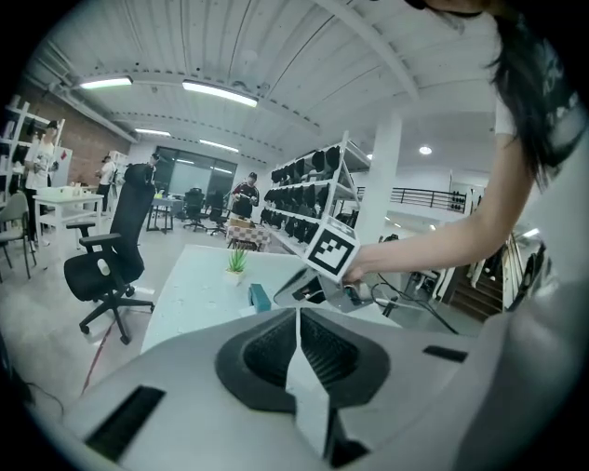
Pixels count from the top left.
The stapler at (x=260, y=297) or the spot at pixel (x=271, y=276): which one is farther away from the camera?
the spot at pixel (x=271, y=276)
The spot at pixel (x=188, y=141) or the spot at pixel (x=351, y=248): which one is farther away from the camera?
the spot at pixel (x=188, y=141)
The spot at pixel (x=310, y=213) or the spot at pixel (x=390, y=141): which one is farther away from the camera?
the spot at pixel (x=310, y=213)
The spot at pixel (x=305, y=229) or the spot at pixel (x=306, y=108): which one is farther away from the camera?
the spot at pixel (x=306, y=108)
How far is the stapler at (x=260, y=297) from the spot at pixel (x=310, y=213)? A rough figure will do.
1.9 m
What is the true 3D distance from the spot at pixel (x=271, y=276) to the spot at pixel (x=305, y=229)? A rough figure will do.
1.1 m
